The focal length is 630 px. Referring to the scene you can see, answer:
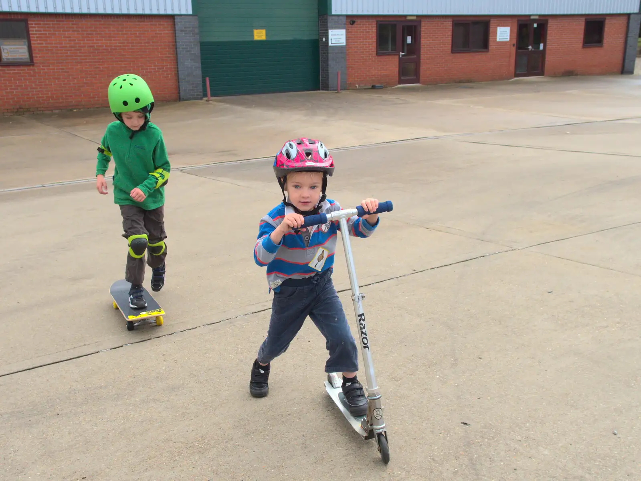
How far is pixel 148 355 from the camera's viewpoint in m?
4.07

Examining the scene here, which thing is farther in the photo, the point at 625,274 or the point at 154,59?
the point at 154,59

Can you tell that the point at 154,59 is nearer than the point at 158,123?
No

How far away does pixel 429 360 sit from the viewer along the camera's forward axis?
3.88 m

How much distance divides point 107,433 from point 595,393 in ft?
8.55

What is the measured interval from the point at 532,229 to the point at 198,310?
3626mm

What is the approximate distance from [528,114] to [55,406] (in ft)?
49.5

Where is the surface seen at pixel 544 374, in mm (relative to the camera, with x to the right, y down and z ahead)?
(1305, 780, 3673)

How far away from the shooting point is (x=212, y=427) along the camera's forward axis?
10.7ft

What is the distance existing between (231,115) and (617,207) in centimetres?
1179

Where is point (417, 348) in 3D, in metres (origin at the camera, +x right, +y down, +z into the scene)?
(0.62, 0.69, 4.05)

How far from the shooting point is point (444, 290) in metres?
4.96

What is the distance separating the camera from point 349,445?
10.2ft

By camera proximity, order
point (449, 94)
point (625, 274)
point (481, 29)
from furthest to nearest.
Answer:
point (481, 29) > point (449, 94) > point (625, 274)

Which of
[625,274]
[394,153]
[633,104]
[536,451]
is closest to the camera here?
[536,451]

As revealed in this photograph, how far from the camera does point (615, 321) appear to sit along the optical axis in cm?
435

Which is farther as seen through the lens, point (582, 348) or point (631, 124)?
point (631, 124)

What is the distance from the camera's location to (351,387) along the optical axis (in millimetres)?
3289

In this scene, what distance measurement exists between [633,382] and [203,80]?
63.3ft

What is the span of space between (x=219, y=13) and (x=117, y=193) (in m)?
17.7

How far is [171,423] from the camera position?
330 centimetres

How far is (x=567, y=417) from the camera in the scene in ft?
10.6

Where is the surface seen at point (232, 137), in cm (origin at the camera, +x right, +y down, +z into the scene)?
(-190, -223, 1363)
